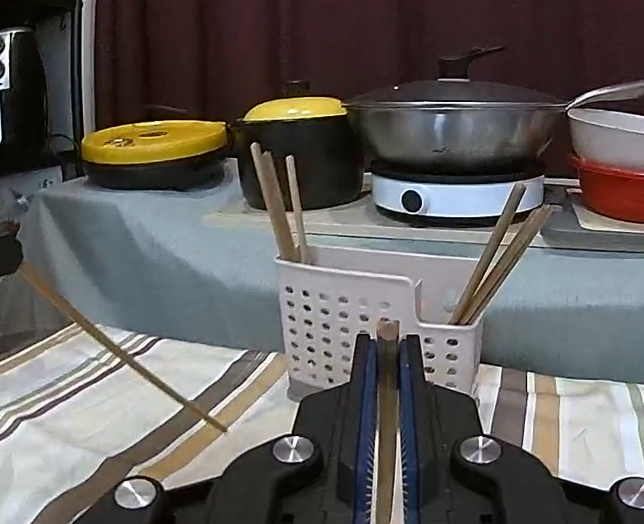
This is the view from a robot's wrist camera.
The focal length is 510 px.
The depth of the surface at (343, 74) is 110 cm.
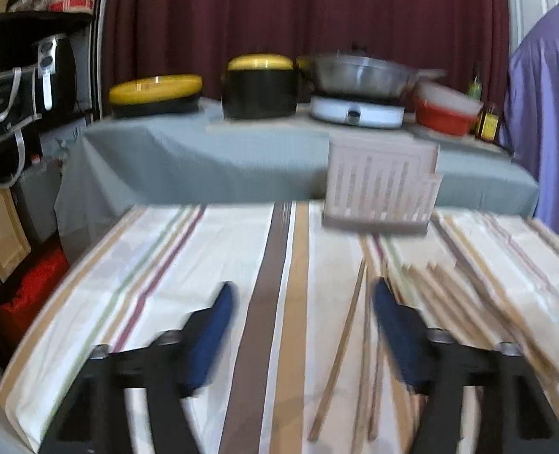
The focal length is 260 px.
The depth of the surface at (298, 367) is 21 cm.
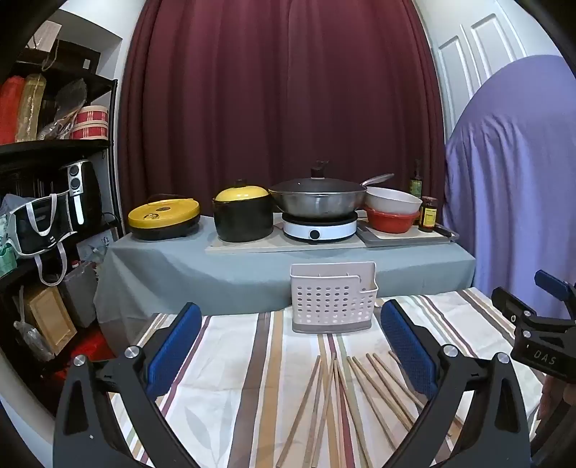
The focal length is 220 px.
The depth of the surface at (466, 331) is 38 cm.
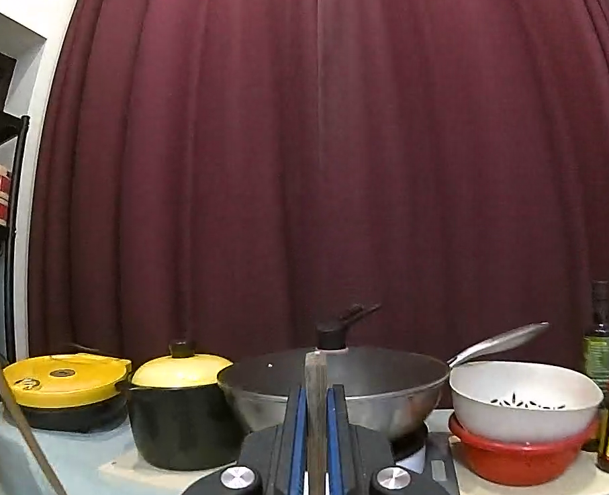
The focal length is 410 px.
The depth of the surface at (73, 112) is 116 cm.
